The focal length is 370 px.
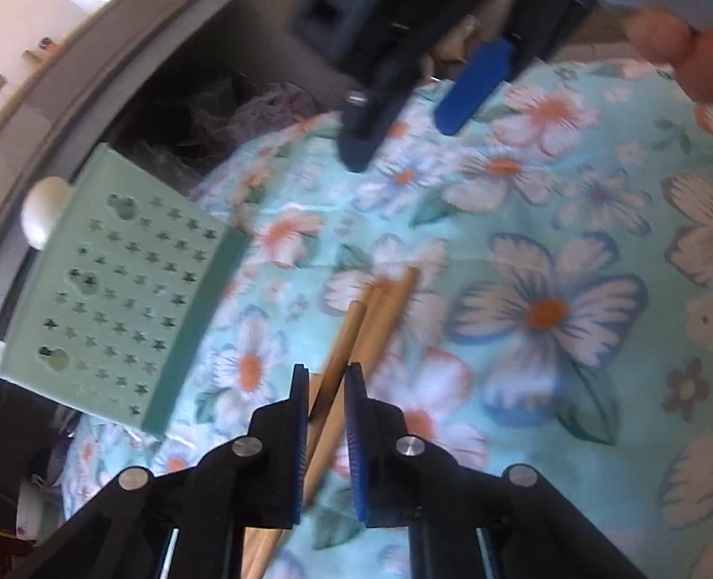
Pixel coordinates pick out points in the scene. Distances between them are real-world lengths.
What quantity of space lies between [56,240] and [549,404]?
0.906 ft

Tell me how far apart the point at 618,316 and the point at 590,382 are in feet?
0.08

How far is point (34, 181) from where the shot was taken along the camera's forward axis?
28.0 centimetres

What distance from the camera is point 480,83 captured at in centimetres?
13.7

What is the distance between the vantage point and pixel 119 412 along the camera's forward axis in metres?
0.21

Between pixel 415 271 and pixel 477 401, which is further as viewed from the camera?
pixel 415 271

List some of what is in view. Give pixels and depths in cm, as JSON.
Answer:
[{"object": "floral cloth", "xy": [587, 365], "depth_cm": 10.1}, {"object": "mint-green holder", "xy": [130, 294], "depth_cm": 21.9}, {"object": "single wooden chopstick", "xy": [347, 335], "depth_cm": 16.1}]

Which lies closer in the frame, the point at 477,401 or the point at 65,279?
the point at 477,401

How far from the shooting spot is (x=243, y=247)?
10.89 inches

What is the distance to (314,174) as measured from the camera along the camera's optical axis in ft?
0.90

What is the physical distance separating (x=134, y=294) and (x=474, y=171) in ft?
0.75

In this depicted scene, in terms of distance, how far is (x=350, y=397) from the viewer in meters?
0.10

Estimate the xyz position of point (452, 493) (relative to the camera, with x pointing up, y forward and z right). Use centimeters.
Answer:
(-4.1, 6.4, 2.0)

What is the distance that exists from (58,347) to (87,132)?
11.89 inches

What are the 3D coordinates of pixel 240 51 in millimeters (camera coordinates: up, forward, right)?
(455, 564, -210)

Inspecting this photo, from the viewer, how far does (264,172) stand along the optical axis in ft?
1.07

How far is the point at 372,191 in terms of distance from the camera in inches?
8.75

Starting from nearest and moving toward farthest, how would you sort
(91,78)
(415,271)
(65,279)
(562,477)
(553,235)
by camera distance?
(562,477) < (553,235) < (415,271) < (65,279) < (91,78)
